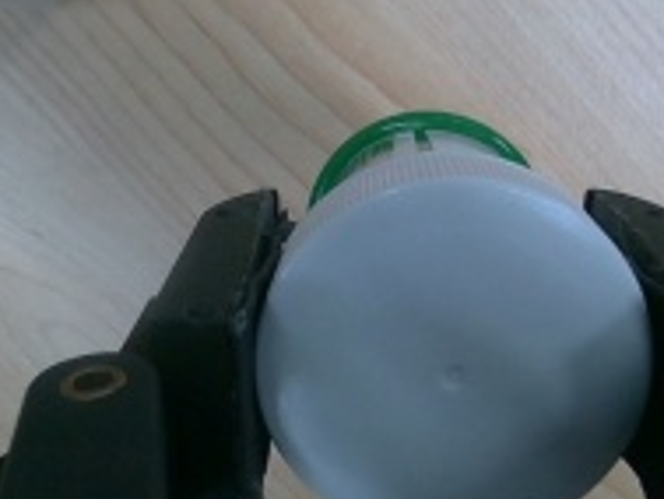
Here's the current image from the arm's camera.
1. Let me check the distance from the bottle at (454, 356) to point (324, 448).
Looks like 1.7 centimetres.
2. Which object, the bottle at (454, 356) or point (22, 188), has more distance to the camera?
Point (22, 188).
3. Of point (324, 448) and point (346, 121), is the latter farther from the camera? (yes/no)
yes
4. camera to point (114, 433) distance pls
Maybe 6.5 centimetres.
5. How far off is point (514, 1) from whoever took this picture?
It's about 18.2 centimetres away.
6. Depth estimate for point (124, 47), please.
Point (124, 47) sits about 19.4 centimetres away.
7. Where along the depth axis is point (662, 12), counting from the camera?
Around 17.9 centimetres.
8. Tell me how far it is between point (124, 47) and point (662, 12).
That's roughly 13.4 centimetres.
